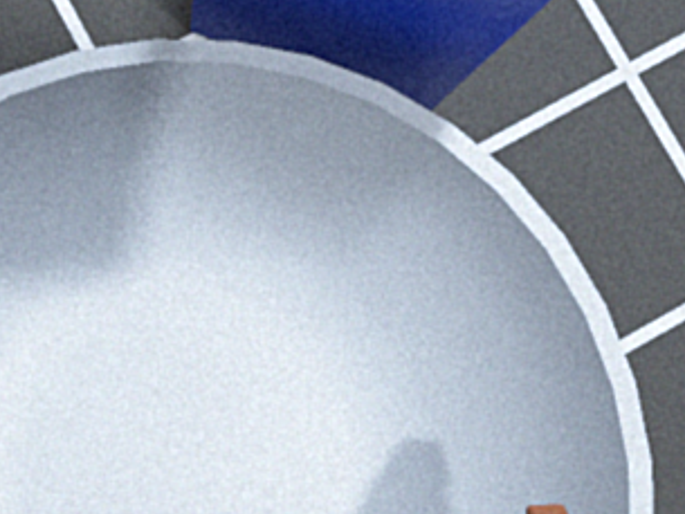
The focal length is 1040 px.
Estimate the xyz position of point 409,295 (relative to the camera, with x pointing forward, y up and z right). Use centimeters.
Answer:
(16.2, -0.6, 1.0)

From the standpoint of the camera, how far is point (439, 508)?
0.536ft

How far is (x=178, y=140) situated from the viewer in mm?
152

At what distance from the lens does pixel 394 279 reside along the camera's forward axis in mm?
162

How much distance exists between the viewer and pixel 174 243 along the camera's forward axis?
162 mm

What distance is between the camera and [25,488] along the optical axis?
0.513 ft

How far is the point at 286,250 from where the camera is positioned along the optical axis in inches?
6.44

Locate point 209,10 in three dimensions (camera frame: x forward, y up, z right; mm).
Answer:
(157, 38, -20)

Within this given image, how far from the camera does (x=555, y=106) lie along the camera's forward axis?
18.1 cm

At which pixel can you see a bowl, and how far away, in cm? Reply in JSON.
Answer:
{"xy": [178, 373], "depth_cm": 16.2}

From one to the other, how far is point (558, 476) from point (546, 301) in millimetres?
25

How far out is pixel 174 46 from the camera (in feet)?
0.458

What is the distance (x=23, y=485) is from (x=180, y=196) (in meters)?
0.051
